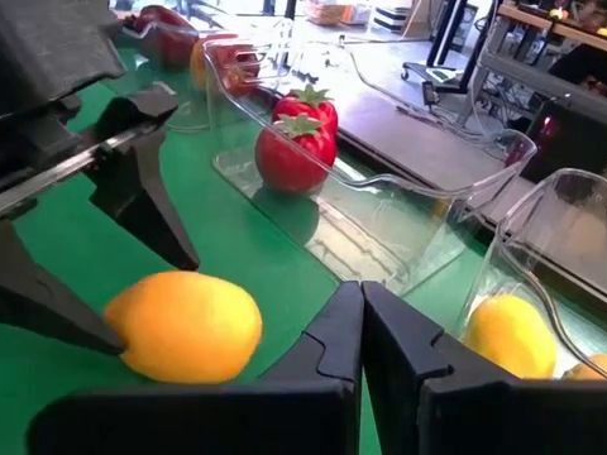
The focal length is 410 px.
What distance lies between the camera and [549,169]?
8.276 feet

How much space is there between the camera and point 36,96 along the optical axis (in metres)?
0.149

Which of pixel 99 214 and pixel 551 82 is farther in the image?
pixel 551 82

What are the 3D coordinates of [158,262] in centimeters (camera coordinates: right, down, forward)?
(-10.0, 2.4, 29.1)

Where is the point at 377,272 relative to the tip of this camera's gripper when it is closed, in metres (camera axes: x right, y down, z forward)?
(0.042, 0.017, 0.214)

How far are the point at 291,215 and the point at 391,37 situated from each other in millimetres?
5149

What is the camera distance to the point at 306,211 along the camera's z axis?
0.367 m

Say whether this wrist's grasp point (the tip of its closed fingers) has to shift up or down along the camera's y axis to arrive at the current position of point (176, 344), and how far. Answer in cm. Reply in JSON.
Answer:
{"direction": "down", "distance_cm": 3.6}

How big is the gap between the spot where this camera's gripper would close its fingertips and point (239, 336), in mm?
117

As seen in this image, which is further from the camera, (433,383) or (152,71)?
(152,71)

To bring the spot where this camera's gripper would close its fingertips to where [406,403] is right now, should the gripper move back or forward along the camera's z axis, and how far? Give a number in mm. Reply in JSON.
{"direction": "back", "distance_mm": 42}

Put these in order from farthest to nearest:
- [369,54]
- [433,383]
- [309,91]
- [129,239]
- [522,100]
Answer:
1. [369,54]
2. [522,100]
3. [309,91]
4. [129,239]
5. [433,383]

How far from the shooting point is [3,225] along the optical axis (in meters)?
0.161

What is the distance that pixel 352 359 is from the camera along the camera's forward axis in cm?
6.4

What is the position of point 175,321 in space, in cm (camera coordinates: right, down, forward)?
(-6.0, 4.5, 19.8)

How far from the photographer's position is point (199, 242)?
1.033 feet

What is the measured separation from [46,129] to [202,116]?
0.299m

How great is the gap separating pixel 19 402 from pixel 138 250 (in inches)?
4.59

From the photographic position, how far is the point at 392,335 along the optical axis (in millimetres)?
72

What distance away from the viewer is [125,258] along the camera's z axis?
28.9 centimetres

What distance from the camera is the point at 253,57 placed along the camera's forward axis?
470mm

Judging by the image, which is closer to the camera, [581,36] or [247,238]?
[247,238]

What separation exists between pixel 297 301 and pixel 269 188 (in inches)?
5.18

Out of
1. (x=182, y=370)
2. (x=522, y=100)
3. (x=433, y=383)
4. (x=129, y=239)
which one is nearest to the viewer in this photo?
(x=433, y=383)

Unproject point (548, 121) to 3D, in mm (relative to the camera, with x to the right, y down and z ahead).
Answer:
(1500, -648, 2425)

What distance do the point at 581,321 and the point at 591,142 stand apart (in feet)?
8.472

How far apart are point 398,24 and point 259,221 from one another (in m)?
5.485
